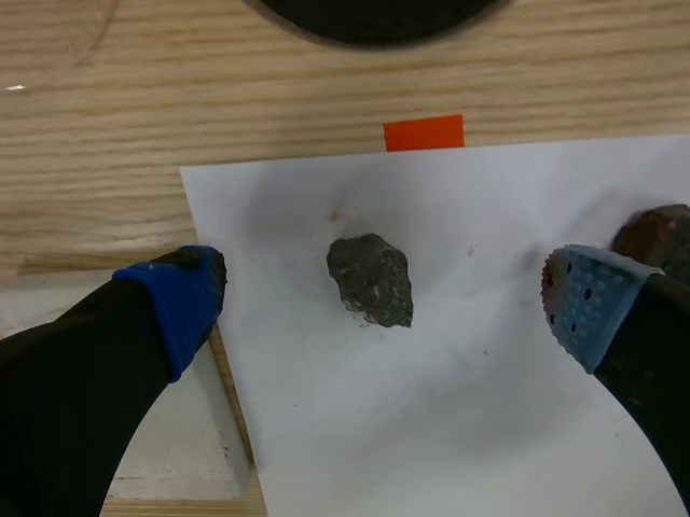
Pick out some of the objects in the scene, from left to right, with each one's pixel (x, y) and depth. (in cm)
- white wooden board: [188, 446], 15.4 cm
- dark gray rock: [371, 275], 11.1 cm
- orange paper piece: [446, 131], 10.9 cm
- white paper sheet: [474, 408], 15.2 cm

